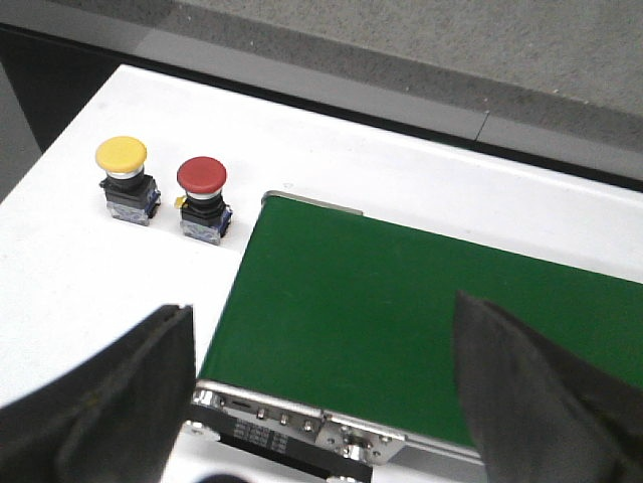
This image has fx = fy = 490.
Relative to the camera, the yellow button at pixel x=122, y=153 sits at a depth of 39.1 centimeters.
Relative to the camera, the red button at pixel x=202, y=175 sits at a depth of 38.8 centimeters.
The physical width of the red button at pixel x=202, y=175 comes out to 3.8 centimeters.
